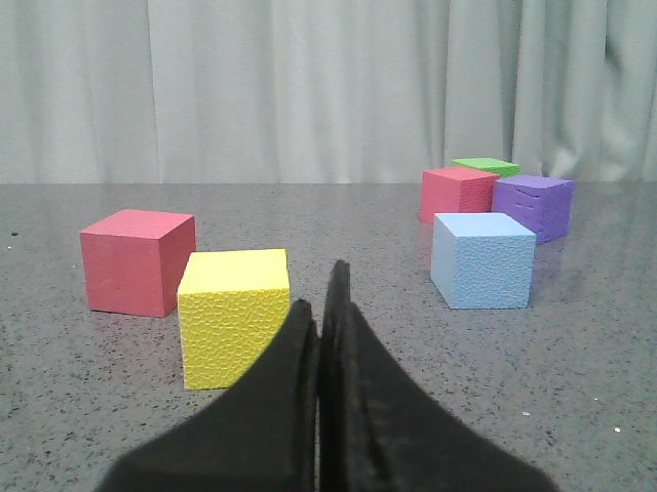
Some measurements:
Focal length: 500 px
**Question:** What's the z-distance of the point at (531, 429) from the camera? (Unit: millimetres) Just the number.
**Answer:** 255

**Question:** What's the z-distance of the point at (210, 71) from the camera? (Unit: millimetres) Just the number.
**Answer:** 743

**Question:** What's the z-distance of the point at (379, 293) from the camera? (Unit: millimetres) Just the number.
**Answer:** 407

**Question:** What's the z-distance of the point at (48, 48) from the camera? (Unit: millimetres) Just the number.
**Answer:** 728

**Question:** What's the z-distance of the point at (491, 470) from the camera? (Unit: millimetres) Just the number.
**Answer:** 56

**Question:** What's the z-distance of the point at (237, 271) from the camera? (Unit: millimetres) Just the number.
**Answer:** 293

